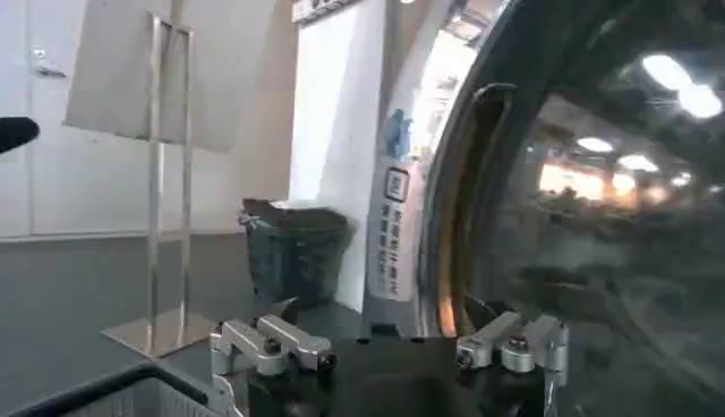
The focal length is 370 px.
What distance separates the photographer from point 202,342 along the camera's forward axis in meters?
1.221

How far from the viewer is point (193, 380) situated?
24.76 inches

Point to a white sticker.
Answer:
[391, 243]
